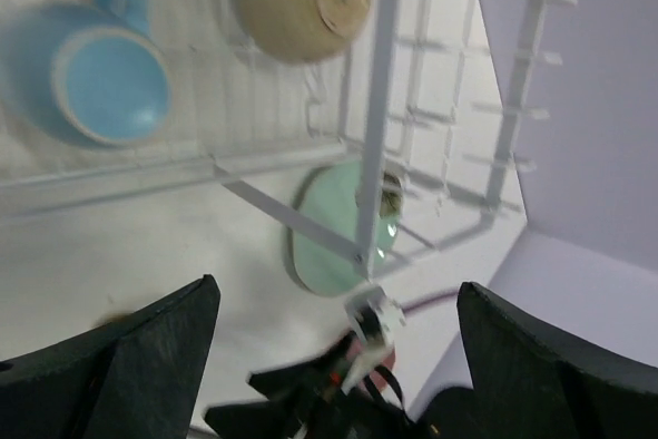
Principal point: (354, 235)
In cm, how far is the light blue mug from the fingertips along x, y and z, given camera axes x right, y down, z forward? Positive values mean it lies in that axis's positive direction from the fingertips. (-12.1, -9.4, 5.1)
